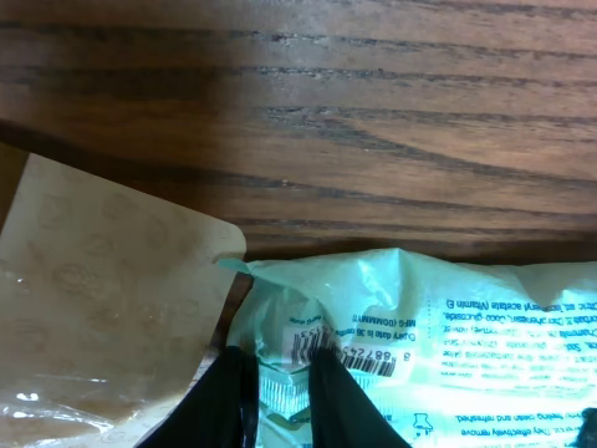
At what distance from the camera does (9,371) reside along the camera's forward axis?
70mm

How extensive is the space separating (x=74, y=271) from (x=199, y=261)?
23 millimetres

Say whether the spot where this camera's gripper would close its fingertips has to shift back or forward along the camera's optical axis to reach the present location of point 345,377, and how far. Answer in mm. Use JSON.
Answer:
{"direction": "back", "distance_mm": 18}

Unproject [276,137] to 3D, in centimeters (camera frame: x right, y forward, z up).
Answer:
(-0.5, 8.3, 1.8)

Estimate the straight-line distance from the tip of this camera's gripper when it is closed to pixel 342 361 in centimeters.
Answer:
1.7

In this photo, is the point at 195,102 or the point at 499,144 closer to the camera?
the point at 195,102

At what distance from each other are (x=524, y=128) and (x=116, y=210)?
0.304 feet

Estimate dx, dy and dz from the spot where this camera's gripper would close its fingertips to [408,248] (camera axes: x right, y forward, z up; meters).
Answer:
(0.033, 0.006, 0.028)

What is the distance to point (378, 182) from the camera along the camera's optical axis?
93 millimetres

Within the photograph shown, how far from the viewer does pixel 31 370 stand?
7.1cm

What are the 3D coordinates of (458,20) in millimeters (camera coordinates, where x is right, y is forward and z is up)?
(33, 84, 42)

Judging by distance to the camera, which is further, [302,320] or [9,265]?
[302,320]

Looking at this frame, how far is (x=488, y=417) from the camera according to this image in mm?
100

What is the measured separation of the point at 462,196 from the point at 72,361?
9.2 centimetres

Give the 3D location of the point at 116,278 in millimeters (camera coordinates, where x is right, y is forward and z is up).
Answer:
(-34, 75, -10)

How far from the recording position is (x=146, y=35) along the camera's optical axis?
0.070 m

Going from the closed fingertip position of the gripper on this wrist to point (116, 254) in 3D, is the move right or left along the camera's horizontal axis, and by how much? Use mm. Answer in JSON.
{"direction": "left", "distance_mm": 29}

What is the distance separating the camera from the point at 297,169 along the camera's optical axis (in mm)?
87

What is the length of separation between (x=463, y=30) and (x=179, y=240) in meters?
0.073

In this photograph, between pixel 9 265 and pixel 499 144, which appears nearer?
pixel 9 265

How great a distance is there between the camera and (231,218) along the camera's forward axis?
87 mm

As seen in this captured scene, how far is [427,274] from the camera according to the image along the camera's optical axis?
9.3 cm

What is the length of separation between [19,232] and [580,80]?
0.122m

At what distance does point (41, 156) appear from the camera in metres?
0.066
